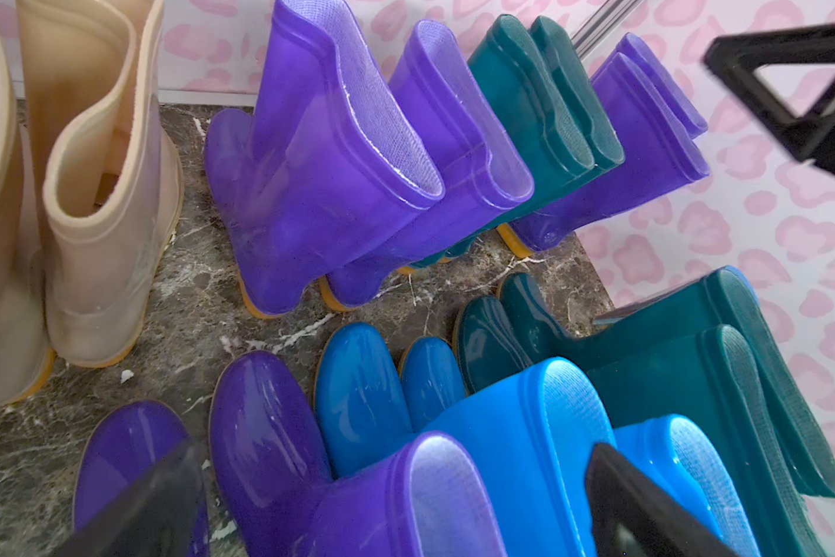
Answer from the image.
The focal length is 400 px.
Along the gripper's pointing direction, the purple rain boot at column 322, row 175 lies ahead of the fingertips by 17.3 cm.
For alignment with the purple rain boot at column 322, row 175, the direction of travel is left.
